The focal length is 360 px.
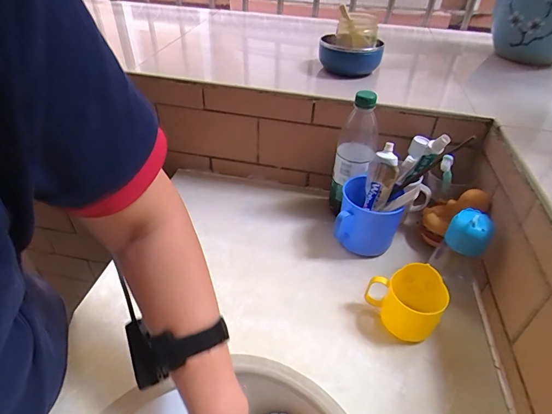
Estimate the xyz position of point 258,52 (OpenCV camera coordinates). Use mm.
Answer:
(-50, -449, 1059)

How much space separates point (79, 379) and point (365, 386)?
1.100 ft

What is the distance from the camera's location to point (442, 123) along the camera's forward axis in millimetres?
606

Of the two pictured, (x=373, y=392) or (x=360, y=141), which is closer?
(x=373, y=392)

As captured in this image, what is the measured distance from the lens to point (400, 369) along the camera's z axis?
0.44 m

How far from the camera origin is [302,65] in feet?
3.36

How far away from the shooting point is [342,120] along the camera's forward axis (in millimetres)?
588

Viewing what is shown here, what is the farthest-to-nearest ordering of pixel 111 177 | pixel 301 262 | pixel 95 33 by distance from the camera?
1. pixel 301 262
2. pixel 111 177
3. pixel 95 33

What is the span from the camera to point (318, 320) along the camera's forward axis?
48.6cm

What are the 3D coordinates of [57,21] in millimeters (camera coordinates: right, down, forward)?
(-119, -101, 197)

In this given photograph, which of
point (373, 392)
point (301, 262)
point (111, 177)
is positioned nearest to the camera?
point (111, 177)

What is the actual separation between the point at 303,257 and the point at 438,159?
0.24 meters

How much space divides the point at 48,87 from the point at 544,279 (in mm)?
470

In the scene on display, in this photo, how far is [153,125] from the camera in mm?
296

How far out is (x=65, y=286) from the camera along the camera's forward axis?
1.671 feet

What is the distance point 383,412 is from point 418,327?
112 mm

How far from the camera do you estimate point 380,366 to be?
0.45m

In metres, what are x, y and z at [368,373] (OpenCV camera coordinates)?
(0.111, 0.200, 0.438)

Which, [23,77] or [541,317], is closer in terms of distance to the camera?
[23,77]

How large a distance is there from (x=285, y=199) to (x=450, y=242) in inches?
11.91

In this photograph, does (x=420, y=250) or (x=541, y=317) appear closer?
(x=541, y=317)

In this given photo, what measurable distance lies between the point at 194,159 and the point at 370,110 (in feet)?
1.16

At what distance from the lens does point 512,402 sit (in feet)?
1.33
